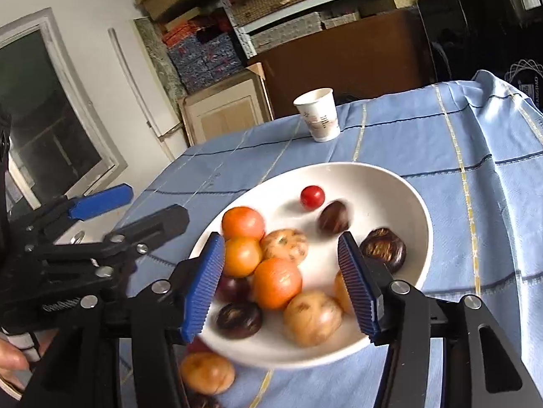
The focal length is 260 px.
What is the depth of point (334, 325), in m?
0.158
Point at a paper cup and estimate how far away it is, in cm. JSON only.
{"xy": [316, 108], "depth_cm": 43.1}
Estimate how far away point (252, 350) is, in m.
0.171
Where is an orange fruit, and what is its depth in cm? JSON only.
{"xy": [277, 278], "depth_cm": 19.4}
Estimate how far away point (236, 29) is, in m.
1.242
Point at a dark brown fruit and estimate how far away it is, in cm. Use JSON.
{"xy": [239, 320], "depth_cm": 18.7}
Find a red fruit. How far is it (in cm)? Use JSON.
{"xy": [312, 197], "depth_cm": 30.0}
